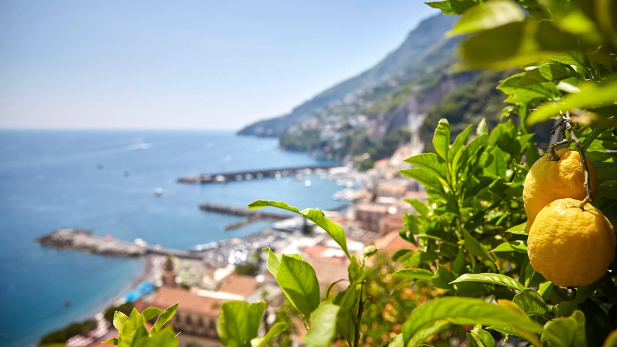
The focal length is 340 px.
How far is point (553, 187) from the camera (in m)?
0.38
